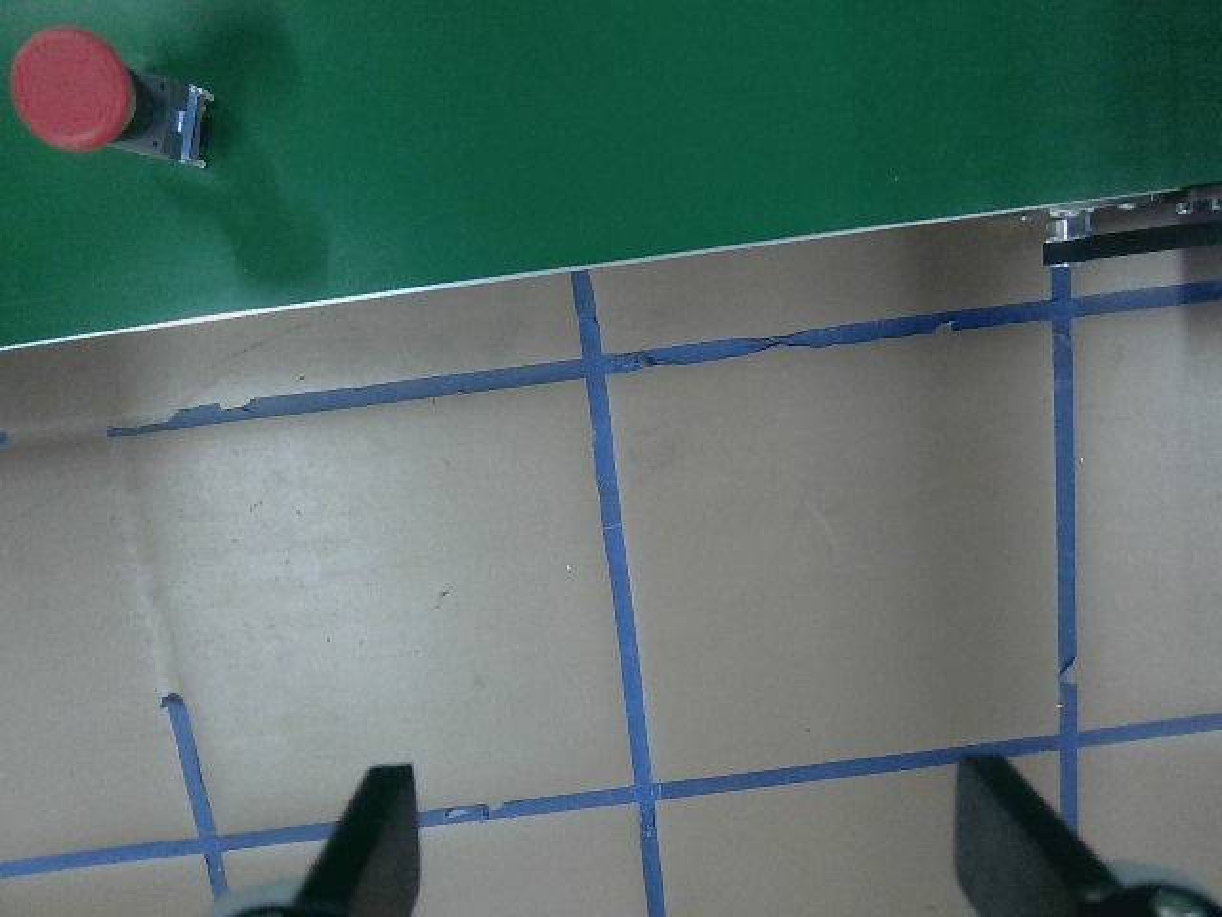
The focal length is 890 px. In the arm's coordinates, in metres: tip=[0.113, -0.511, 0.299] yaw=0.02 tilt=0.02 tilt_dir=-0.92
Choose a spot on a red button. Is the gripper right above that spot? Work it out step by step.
Red button: pixel (73, 96)
Spot straight below the gripper: (631, 493)
Offset right in the picture ≈ -0.187 m
Offset up in the picture ≈ 0.164 m
Picture right, in the arm's axes = (cos(yaw), sin(yaw)) = (cos(0.02), sin(0.02)) = (1.000, 0.020)
Picture up, in the arm's axes = (-sin(yaw), cos(yaw)) = (-0.020, 1.000)
Move = offset right × picture right + offset up × picture up = -0.187 × (1.000, 0.020) + 0.164 × (-0.020, 1.000) = (-0.190, 0.160) m
Goal = tip + move = (0.113, -0.511) + (-0.190, 0.160) = (-0.077, -0.351) m
Length of the move = √((-0.190)² + 0.160²) = 0.248 m
Lined up (within 0.02 m)? 0.248 ≥ 0.02, so no
